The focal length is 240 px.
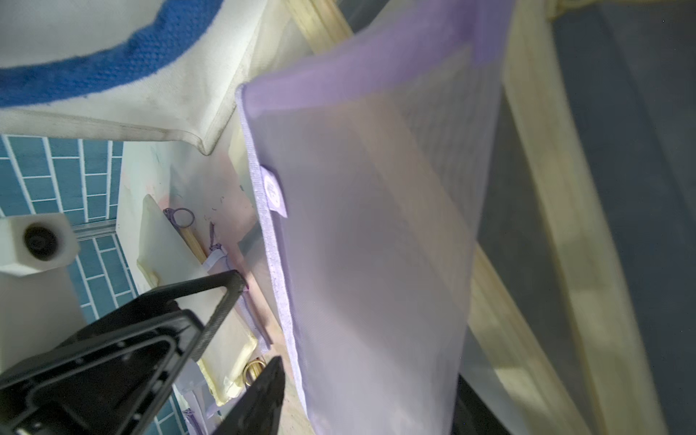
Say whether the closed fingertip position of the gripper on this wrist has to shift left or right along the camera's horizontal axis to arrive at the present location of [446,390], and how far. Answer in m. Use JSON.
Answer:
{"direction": "right", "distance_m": 0.029}

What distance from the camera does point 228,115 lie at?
8.14 inches

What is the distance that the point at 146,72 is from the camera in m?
0.103

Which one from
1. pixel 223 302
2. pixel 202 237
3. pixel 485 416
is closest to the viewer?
pixel 485 416

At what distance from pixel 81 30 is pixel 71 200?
66.1cm

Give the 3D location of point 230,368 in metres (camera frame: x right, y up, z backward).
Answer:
(-0.129, -0.144, -0.260)

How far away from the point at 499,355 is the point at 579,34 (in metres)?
0.102

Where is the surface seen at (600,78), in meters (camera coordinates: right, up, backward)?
(0.077, 0.042, -0.075)

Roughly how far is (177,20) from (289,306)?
0.453 feet

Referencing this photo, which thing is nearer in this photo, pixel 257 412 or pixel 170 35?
pixel 257 412

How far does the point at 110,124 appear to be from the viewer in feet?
0.575

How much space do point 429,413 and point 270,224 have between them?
0.378ft

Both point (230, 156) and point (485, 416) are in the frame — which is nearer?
point (485, 416)

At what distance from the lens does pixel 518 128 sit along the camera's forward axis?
71 millimetres

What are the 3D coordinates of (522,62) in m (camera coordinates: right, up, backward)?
(0.047, 0.041, -0.066)

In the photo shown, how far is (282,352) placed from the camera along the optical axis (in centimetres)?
24.3

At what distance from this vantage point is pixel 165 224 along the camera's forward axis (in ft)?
1.005

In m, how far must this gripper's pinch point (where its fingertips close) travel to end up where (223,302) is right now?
0.116

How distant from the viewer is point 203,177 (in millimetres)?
272

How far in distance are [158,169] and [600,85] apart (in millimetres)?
470

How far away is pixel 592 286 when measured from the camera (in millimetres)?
69

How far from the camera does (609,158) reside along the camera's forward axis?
0.256 feet

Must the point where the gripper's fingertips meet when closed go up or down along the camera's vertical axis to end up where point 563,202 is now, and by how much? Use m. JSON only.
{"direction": "up", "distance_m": 0.056}

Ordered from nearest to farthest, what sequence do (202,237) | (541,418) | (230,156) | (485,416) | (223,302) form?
(485,416)
(541,418)
(223,302)
(230,156)
(202,237)

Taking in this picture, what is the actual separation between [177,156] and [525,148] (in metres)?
0.363

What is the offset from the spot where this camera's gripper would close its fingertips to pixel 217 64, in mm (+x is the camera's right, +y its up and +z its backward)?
(-90, 149, -68)

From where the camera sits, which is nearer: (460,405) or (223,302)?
(460,405)
